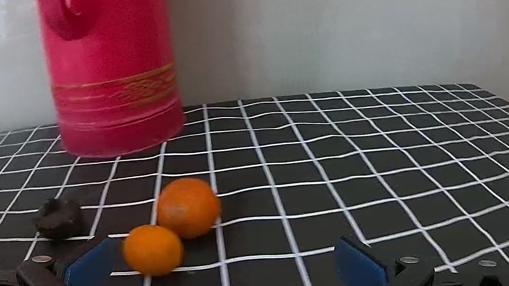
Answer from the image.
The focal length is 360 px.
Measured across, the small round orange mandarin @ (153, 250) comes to 4 cm.
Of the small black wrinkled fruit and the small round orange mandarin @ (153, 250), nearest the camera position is the small round orange mandarin.
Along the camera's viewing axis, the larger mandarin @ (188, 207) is 22 cm out.
